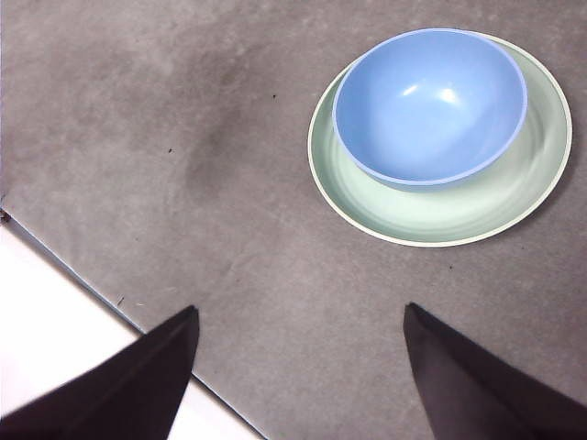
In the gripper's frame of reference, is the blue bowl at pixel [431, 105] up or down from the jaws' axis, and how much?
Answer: up 3.2 centimetres
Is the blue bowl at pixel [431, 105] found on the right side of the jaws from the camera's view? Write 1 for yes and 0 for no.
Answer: 1
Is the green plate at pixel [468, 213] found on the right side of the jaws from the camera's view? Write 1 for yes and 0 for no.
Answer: 1
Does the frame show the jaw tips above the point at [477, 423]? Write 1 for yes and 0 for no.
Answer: 1
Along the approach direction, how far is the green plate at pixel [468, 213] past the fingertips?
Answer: about 20.0 centimetres
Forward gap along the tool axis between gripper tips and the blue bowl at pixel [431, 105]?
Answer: about 27.8 centimetres
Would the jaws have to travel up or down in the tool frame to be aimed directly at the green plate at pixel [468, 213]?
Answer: down
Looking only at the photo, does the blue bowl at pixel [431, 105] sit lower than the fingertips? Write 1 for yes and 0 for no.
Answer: 0
